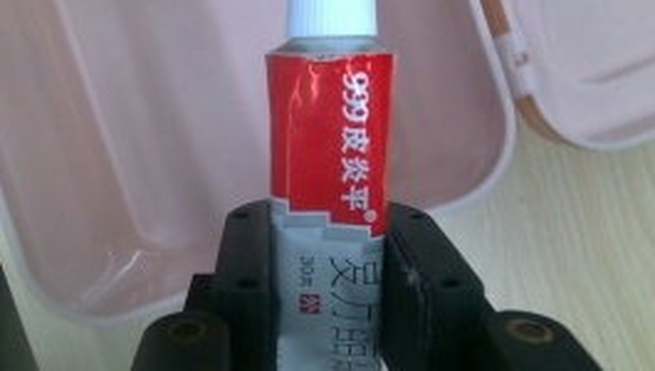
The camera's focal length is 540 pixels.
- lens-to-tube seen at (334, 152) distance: 8.6 centimeters.
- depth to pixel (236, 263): 8.1 centimeters.
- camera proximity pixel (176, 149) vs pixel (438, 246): Pixel (438, 246).
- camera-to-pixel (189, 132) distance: 28.2 centimeters.
